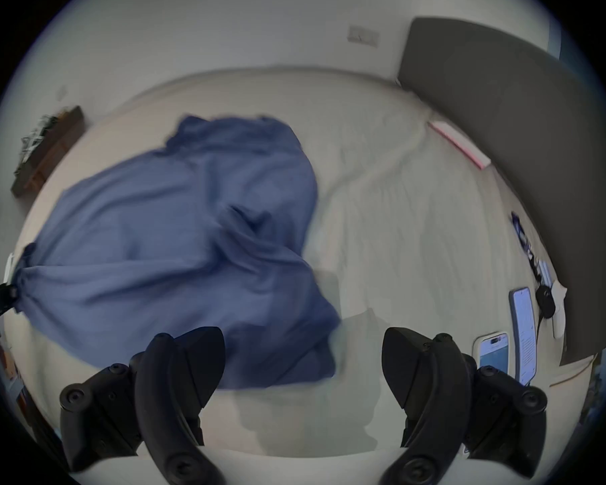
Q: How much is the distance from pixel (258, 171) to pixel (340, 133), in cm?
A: 20.0cm.
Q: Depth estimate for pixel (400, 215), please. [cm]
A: 22.1cm.
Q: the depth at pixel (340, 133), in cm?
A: 32.6cm.
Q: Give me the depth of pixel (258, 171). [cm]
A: 23.4cm.
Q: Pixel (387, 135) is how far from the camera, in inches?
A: 13.4in.
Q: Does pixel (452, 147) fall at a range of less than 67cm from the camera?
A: Yes.
